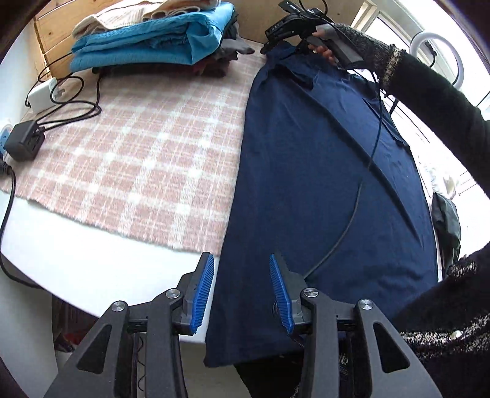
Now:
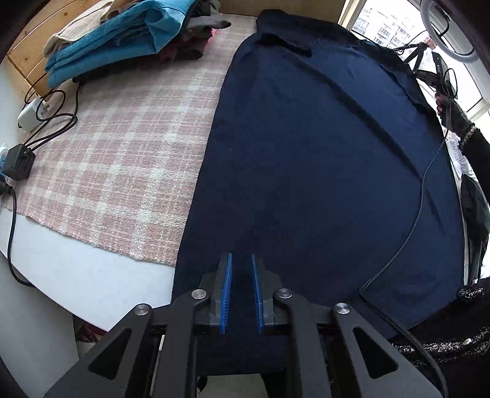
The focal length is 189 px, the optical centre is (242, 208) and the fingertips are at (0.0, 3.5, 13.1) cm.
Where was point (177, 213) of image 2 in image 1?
[216, 209]
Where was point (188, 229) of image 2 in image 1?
[230, 224]
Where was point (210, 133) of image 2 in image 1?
[241, 146]
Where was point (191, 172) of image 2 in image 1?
[226, 175]
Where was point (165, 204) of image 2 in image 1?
[204, 200]
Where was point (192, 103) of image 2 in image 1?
[221, 117]
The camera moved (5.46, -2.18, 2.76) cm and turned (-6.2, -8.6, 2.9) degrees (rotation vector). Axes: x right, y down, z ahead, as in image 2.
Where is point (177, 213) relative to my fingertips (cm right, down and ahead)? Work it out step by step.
Same point in image 1: (216, 209)
Lens distortion: small
Without the rotation = (216, 209) rotated by (6.2, 8.6, -2.9) degrees = (244, 189)
Shift in x = 244 - 177 = 67 px
Pixels from centre = 244 - 242 = 2 px
Depth = (focal length × move right - pixels from centre × move ahead) / shift = (189 × 5.46 - 2 × 2.76) / 67 = (1031.94 - 5.52) / 67 = 1026.42 / 67 = 15.3 cm
Right of the camera ≈ -5.4 cm
Down from the camera ≈ 0.4 cm
From the fingertips = (right, down, depth) - fingertips = (-5.4, 0.4, 15.3) - (0.0, 3.5, 13.1) = (-5.4, -3.1, 2.2) cm
Between the fingers? no
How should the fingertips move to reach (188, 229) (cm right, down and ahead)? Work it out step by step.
Same point in image 1: (230, 224)
Lens distortion: small
Without the rotation = (230, 224) rotated by (6.2, 8.6, -2.9) degrees = (259, 203)
Shift in x = 259 - 188 = 71 px
Pixels from centre = 259 - 242 = 17 px
Depth = (focal length × move right - pixels from centre × move ahead) / shift = (189 × 5.46 - 17 × 2.76) / 71 = (1031.94 - 46.92) / 71 = 985.02 / 71 = 13.9 cm
Right of the camera = (x - centre x) × depth / focal length = (188 - 242) × 13.9 / 189 = -4.0 cm
Down from the camera = (y - centre y) × depth / focal length = (229 - 208) × 13.9 / 189 = 1.5 cm
From the fingertips = (right, down, depth) - fingertips = (-4.0, 1.5, 13.9) - (0.0, 3.5, 13.1) = (-4.0, -2.0, 0.8) cm
Between the fingers? maybe
